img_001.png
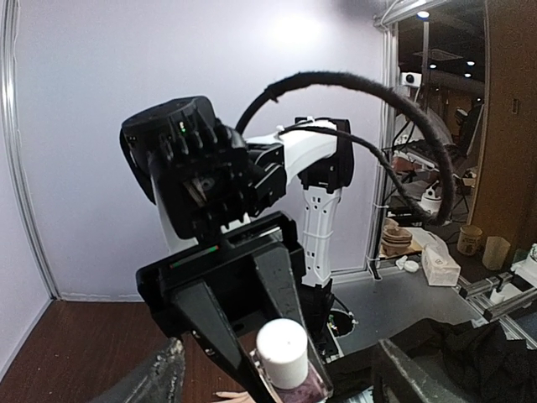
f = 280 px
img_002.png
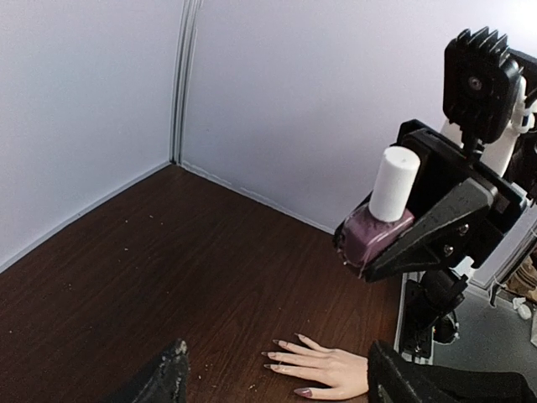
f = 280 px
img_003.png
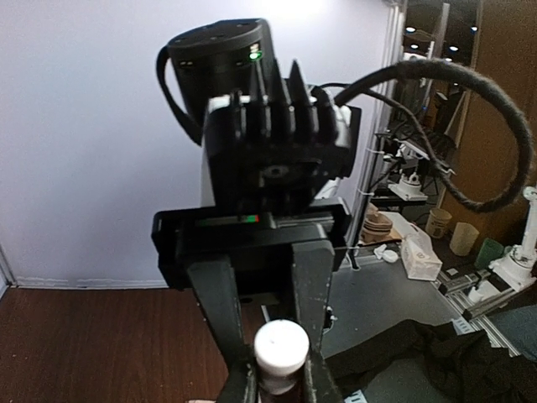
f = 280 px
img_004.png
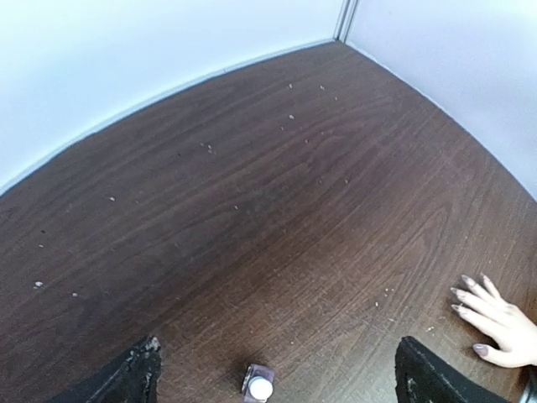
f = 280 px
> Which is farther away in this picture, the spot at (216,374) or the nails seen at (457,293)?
the nails seen at (457,293)
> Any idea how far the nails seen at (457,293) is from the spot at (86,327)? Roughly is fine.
approx. 416 mm
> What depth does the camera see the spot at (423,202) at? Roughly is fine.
approx. 367 mm
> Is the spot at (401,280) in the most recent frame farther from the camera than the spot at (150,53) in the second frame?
no
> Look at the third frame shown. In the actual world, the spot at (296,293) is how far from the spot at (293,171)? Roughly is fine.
approx. 61 mm
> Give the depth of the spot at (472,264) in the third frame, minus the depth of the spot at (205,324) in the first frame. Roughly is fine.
1974 mm
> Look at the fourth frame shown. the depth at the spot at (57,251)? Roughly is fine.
approx. 261 mm
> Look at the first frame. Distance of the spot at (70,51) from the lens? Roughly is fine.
approx. 504 mm
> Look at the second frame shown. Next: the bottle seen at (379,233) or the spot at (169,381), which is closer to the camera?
the spot at (169,381)
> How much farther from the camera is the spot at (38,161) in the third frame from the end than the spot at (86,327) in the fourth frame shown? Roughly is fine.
188 mm
